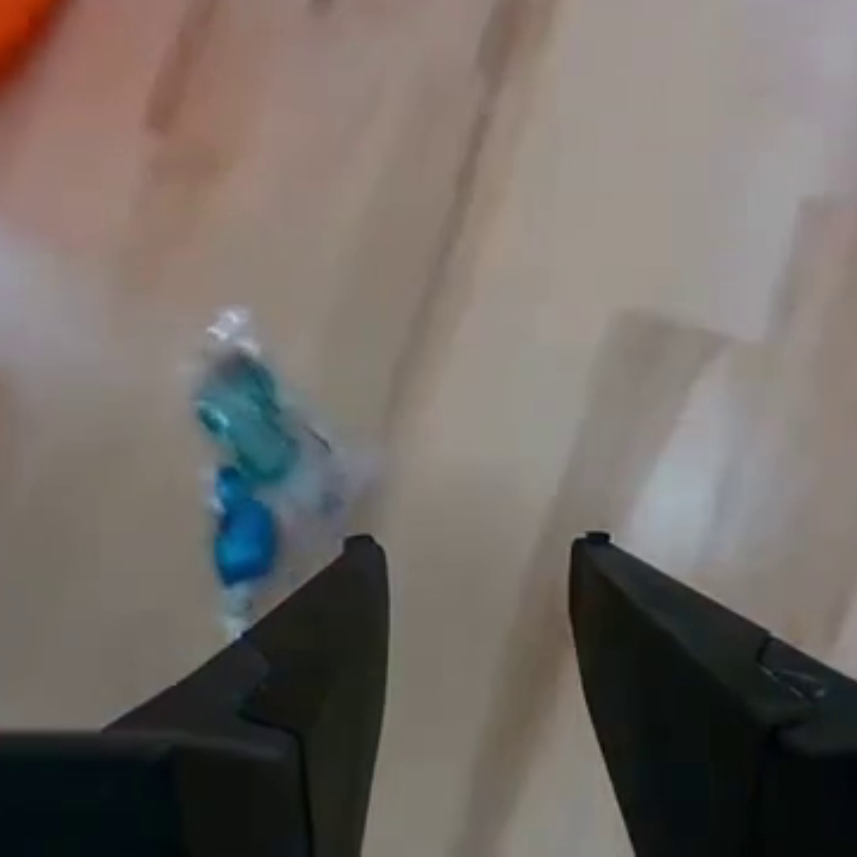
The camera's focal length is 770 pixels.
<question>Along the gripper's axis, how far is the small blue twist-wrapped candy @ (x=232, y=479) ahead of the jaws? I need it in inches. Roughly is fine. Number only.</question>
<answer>5</answer>
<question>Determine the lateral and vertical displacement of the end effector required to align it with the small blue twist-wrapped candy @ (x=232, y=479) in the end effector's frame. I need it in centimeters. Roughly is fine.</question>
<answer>left 7, then down 4</answer>
